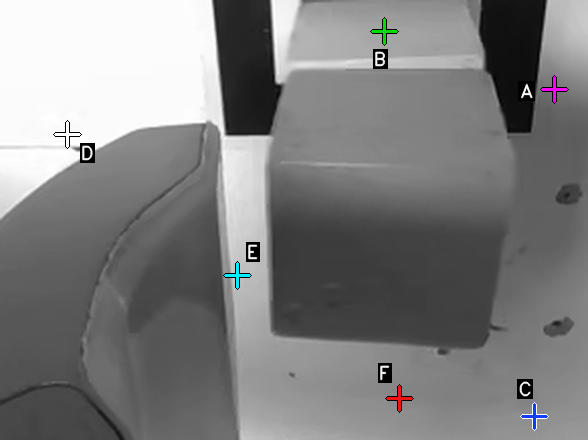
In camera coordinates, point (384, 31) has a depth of 17.4 centimetres.
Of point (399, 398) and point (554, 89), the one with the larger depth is point (399, 398).
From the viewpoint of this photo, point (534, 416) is 31.8 centimetres away.
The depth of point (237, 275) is 29.5 centimetres.
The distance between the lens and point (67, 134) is 26.8 centimetres.
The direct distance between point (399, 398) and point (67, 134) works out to 16.5 centimetres.
